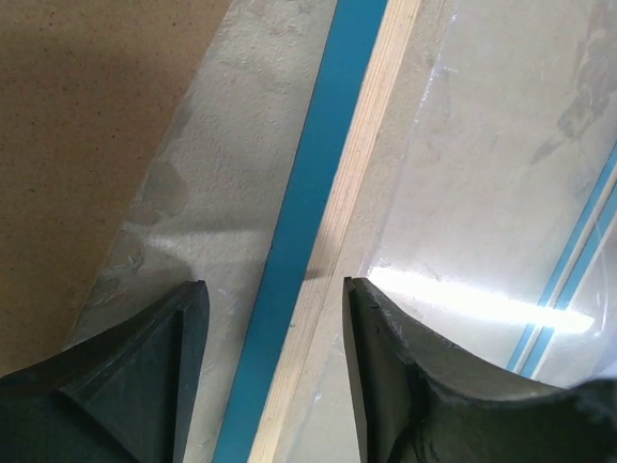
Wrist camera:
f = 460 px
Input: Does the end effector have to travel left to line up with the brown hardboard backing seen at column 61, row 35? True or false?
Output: True.
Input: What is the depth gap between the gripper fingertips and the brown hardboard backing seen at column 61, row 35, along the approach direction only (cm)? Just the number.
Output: 1
